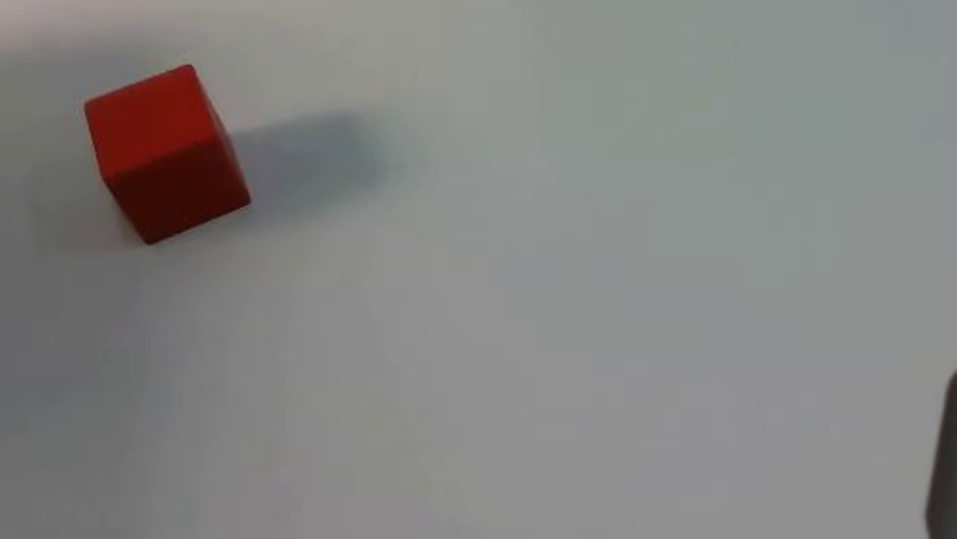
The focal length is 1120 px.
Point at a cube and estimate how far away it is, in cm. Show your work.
Location: (167, 154)
Edge pixels: (135, 83), (192, 226)
Size in pixels = √((192 - 135)² + (226 - 83)²) = 154 px
Actual size ≈ 6.8 cm
Distance = focal length · actual size / size in pixels = 1120 · 6.8 / 154 = 49.5 cm
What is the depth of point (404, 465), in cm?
42.9
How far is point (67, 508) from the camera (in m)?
0.430
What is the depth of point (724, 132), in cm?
52.5
